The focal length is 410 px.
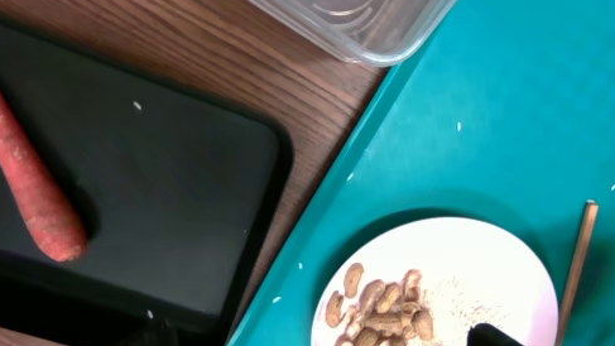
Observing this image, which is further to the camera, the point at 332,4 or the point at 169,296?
the point at 169,296

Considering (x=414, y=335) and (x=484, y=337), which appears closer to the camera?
(x=484, y=337)

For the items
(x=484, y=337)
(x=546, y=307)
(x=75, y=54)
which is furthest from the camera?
(x=546, y=307)

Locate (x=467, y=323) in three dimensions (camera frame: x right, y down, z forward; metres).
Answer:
(0.124, 0.117, 0.306)

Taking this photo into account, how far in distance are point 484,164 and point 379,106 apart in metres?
0.089

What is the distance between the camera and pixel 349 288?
0.981ft

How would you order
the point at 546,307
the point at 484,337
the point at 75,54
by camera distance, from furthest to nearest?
1. the point at 546,307
2. the point at 75,54
3. the point at 484,337

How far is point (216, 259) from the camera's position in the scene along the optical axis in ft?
0.977

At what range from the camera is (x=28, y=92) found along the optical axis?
27.3 cm

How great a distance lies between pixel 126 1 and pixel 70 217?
14.4 centimetres

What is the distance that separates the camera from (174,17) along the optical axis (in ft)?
0.890

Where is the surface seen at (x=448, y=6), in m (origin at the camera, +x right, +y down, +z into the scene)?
(0.060, -0.070, 0.175)

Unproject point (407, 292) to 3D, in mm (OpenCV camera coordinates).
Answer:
(75, 89, 300)

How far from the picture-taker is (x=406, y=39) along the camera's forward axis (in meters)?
0.177

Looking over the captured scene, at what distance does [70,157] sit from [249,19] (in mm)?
151

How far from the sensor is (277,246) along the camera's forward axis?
11.79 inches

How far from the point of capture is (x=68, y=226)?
0.893 feet

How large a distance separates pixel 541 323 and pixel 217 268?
0.819ft

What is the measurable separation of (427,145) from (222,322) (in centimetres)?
19.9

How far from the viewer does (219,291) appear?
0.302 m

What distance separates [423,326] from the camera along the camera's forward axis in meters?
0.302

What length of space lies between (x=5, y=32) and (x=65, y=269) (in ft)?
0.526

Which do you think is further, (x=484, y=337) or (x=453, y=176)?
(x=453, y=176)
